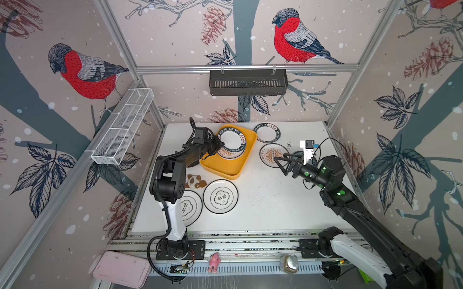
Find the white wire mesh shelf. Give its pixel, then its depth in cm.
(141, 98), 93.9 cm
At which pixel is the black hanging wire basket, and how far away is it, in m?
(273, 82), 0.954 m
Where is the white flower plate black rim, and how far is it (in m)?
(220, 196), 0.894 m
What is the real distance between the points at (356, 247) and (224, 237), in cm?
50.9
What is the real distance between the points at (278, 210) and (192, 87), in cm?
84.1
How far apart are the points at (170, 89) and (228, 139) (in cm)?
46.8
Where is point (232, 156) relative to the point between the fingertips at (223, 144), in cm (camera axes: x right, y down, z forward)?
5.0, 7.5, 1.5
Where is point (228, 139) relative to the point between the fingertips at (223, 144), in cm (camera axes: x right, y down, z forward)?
2.5, -2.5, 9.2
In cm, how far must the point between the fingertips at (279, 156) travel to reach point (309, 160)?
11.5
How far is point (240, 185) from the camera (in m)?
0.94
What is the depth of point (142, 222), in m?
0.83
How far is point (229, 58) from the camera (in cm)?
93.5
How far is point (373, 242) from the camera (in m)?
0.46
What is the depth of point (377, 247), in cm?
45.8
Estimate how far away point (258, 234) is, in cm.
80.8
